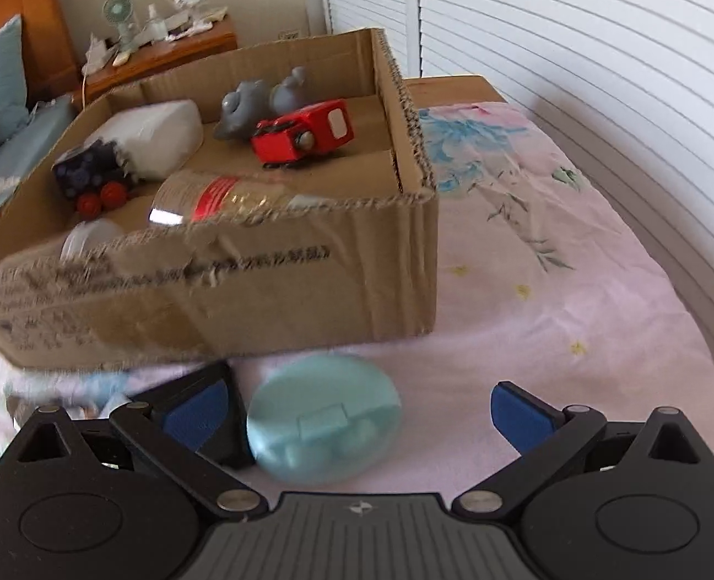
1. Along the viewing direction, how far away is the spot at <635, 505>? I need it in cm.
About 4.7 centimetres
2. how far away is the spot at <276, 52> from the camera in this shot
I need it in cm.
About 28.7 centimetres
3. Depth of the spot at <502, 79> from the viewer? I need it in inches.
About 18.2 inches
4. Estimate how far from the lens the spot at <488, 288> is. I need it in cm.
About 19.2 centimetres
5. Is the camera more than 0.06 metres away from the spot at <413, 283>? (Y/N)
Y
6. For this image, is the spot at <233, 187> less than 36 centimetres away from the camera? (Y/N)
Y
